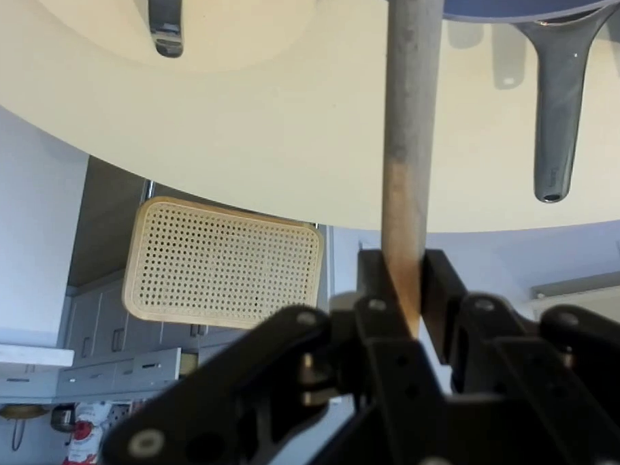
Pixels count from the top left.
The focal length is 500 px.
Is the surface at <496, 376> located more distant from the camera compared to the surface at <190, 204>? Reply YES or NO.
NO

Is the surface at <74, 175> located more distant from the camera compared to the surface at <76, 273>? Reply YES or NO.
NO

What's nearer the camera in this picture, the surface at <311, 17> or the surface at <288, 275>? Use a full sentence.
Comparing the surface at <311, 17> and the surface at <288, 275>, the smaller distance from the camera belongs to the surface at <311, 17>.

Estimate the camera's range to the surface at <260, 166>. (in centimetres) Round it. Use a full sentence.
In camera coordinates, the surface at <260, 166> has a depth of 61 centimeters.

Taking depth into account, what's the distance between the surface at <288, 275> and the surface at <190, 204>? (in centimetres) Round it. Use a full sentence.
As the crow flies, the surface at <288, 275> to the surface at <190, 204> is 28 centimeters.

